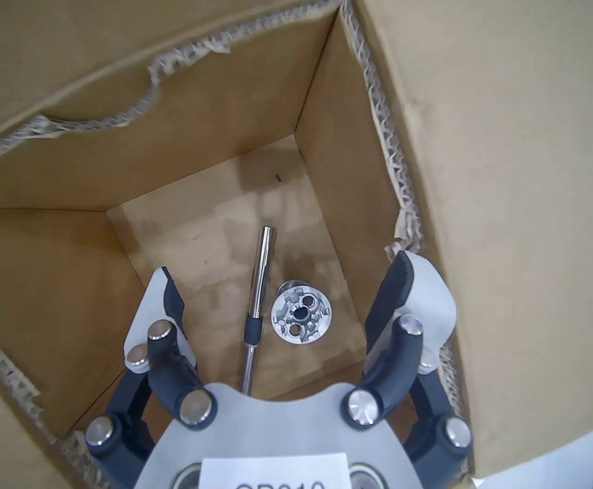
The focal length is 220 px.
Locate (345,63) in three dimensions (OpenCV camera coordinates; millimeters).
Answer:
(26, -88, 104)

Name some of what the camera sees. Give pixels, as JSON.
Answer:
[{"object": "dark band", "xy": [253, 330]}]

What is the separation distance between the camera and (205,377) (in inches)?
10.44

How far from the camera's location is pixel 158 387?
6.5 centimetres

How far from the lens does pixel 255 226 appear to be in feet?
0.812

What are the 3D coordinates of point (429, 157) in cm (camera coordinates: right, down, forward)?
(6.1, -3.8, 9.7)

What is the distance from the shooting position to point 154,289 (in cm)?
9.6

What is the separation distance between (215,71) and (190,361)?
0.129m

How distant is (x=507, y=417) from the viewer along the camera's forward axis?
0.123 meters

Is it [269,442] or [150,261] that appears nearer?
[269,442]

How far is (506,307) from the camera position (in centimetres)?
10.9

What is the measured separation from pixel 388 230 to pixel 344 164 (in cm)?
5.6

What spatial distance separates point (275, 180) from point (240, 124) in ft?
0.263

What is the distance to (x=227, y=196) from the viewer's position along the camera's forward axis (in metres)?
0.240

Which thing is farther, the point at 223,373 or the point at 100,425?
the point at 223,373

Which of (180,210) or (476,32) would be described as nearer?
(476,32)

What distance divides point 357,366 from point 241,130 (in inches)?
11.50

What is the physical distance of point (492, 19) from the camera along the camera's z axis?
3.26 inches
